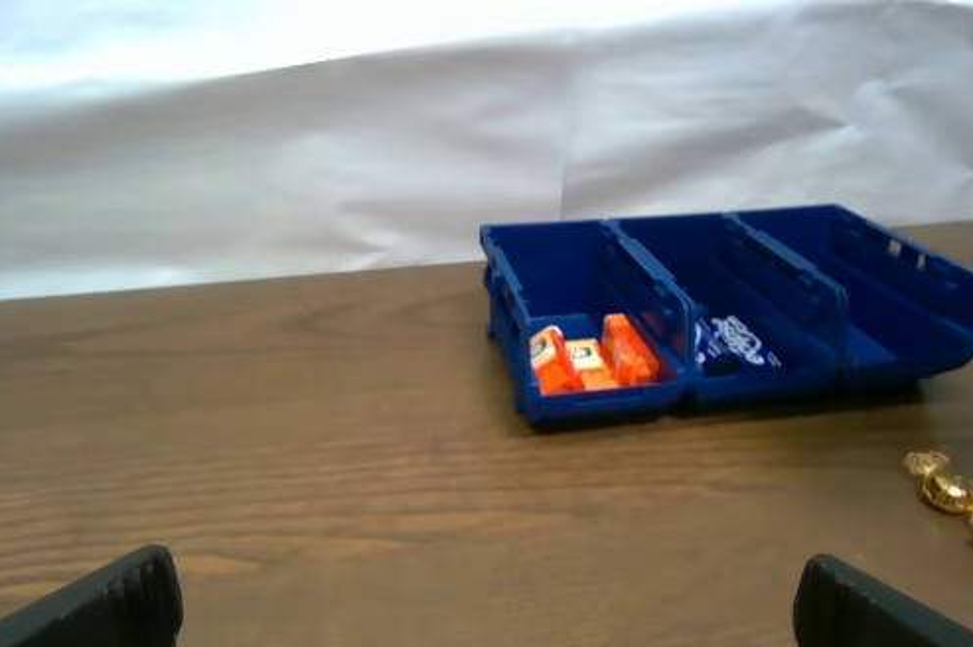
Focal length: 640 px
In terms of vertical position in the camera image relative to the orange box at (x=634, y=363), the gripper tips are further down.
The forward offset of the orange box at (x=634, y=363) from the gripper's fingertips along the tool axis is 29.6 cm.
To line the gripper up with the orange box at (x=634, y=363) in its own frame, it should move 8.2 cm right and 11.1 cm down.
